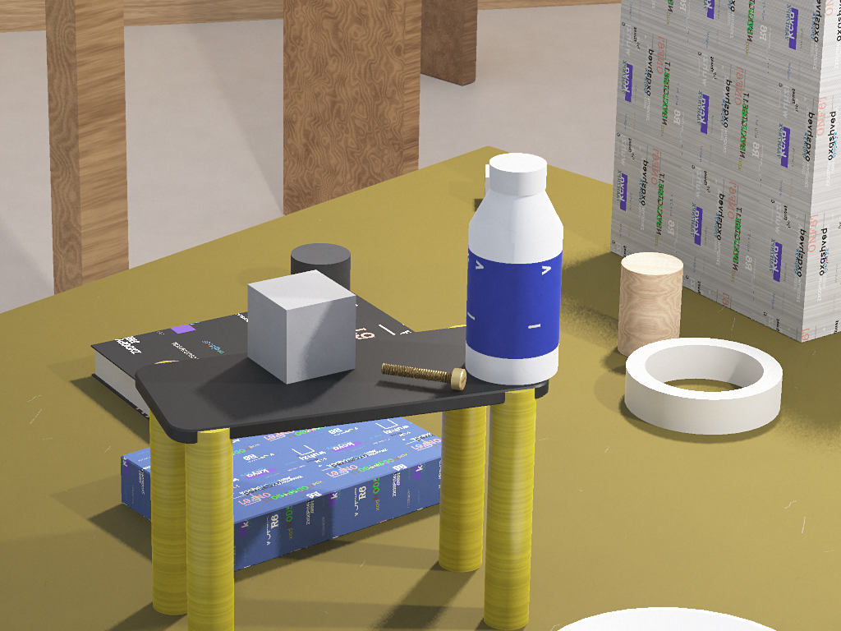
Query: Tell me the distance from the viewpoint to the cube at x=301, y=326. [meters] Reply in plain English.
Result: It's 1.57 m away.
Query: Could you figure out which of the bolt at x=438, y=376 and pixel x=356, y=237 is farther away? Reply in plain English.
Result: Pixel x=356, y=237, it's more distant.
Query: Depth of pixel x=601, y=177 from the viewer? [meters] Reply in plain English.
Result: Pixel x=601, y=177 sits about 4.67 m away.
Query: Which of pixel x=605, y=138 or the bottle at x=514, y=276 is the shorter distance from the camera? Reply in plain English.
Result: The bottle at x=514, y=276, by the look of it.
